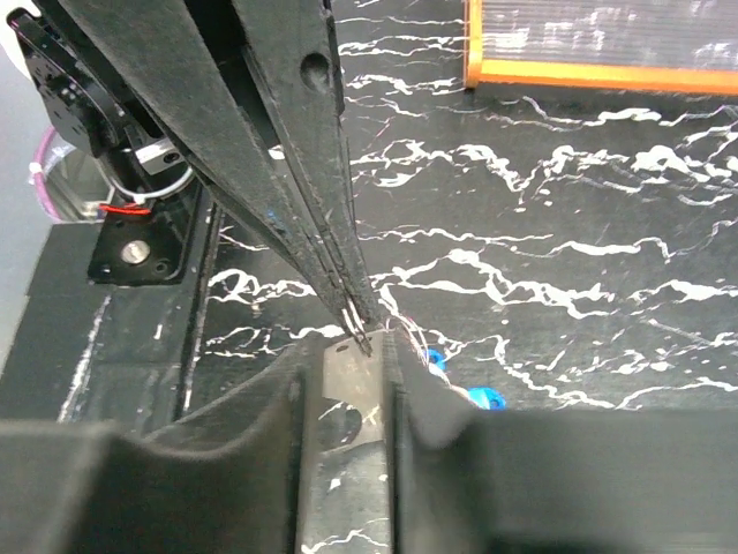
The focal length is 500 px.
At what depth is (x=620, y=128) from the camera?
42.7cm

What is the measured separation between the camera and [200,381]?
325mm

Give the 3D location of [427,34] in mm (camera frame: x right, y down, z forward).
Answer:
(59, -245, 505)

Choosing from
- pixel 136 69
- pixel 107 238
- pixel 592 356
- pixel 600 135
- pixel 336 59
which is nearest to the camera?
pixel 136 69

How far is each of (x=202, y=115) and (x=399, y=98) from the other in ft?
1.184

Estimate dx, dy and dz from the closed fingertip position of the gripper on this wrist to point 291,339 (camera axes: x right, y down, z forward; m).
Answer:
(-0.047, 0.023, 0.187)

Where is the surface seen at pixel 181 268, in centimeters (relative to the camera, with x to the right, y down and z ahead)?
(-13.6, -0.6, 36.5)

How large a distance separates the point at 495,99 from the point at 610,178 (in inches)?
4.92

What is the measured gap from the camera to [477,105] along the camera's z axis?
44.8 centimetres

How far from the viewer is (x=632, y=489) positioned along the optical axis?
0.100 ft

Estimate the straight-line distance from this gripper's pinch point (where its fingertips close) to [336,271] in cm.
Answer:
2.1

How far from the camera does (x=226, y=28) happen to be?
0.121 metres

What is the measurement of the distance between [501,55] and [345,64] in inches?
5.76

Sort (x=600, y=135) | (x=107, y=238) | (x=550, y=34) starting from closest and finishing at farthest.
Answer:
(x=107, y=238), (x=600, y=135), (x=550, y=34)

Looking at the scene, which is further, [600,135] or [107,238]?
[600,135]

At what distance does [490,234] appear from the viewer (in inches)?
14.74

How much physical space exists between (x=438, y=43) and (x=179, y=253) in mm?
324

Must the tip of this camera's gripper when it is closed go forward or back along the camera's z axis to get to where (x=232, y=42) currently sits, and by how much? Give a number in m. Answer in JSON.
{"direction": "back", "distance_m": 0.026}

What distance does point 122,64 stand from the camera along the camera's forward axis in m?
0.109

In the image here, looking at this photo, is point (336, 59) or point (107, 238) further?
point (107, 238)

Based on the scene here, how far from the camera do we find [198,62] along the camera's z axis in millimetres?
116

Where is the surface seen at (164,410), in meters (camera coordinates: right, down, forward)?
(-0.129, 0.084, 0.317)

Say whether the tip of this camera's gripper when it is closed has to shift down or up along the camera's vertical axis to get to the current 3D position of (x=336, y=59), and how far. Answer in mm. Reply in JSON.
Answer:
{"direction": "up", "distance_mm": 80}

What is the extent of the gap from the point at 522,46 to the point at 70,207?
1.373 feet

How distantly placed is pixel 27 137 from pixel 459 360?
0.424 m

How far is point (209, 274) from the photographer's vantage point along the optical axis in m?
0.366

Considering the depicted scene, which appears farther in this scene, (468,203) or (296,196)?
(468,203)
